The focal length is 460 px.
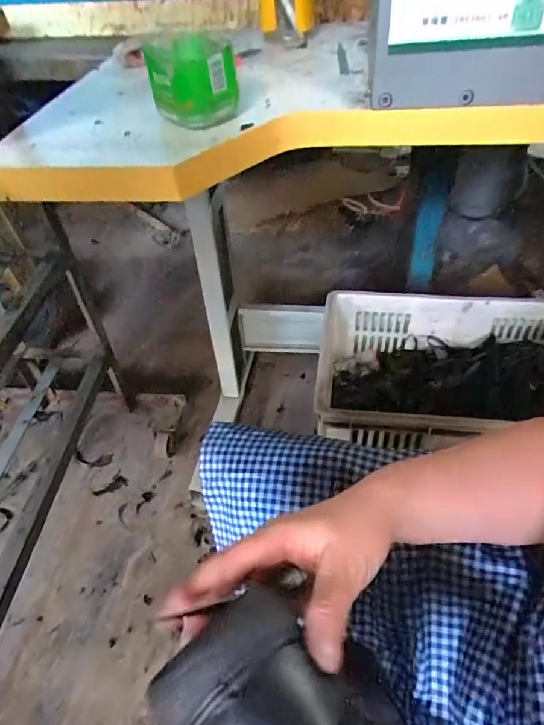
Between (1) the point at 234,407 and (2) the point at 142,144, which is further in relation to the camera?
(1) the point at 234,407

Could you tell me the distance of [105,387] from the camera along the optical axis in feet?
3.43

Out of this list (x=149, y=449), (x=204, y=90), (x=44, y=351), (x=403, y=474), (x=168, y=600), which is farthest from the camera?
(x=149, y=449)

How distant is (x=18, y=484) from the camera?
1.06 m

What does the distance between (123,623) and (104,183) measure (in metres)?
0.77

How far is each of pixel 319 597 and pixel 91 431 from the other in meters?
0.97

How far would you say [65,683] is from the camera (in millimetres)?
762

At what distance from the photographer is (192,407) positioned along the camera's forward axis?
3.675 feet

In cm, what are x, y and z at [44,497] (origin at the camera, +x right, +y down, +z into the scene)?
(-35.3, 21.1, 71.3)

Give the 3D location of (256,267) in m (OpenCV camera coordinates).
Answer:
(-0.049, -0.303, 1.463)

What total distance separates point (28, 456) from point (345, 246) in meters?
1.13

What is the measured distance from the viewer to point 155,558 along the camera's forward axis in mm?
907

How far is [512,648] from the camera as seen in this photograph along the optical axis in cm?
35.7

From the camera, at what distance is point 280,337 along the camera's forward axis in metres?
1.11

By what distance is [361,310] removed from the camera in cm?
100.3

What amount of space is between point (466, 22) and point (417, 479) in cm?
41.3

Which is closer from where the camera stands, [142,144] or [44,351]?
[142,144]

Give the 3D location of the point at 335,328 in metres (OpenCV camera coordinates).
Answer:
(0.143, -0.076, 1.027)

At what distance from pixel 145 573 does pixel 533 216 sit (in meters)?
1.39

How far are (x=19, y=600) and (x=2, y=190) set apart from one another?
0.75 meters

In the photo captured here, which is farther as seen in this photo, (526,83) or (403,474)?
(526,83)

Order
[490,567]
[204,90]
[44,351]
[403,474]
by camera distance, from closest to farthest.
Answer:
[403,474], [490,567], [204,90], [44,351]

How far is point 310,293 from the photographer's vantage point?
164.7 cm
